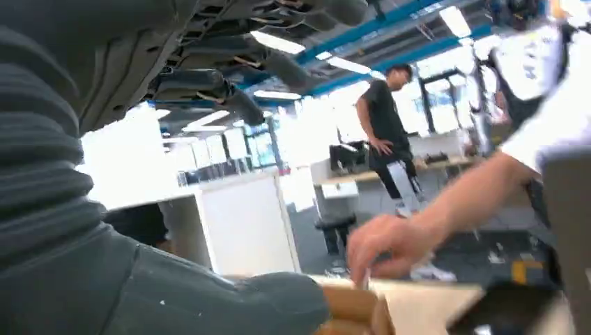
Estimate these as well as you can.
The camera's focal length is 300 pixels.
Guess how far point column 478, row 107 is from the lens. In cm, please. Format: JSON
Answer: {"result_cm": 161.0}
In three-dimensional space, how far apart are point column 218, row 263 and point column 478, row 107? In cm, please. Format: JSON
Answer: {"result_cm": 165.0}
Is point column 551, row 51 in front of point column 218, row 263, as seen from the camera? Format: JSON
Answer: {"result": false}
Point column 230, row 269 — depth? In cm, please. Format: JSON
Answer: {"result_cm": 49.5}
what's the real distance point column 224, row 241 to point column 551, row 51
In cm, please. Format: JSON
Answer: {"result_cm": 168.6}
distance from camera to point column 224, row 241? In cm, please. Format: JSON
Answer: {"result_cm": 49.8}
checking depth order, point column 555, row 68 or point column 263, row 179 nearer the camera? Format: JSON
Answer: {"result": "point column 263, row 179"}
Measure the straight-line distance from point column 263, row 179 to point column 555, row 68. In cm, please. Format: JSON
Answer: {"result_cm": 155.0}
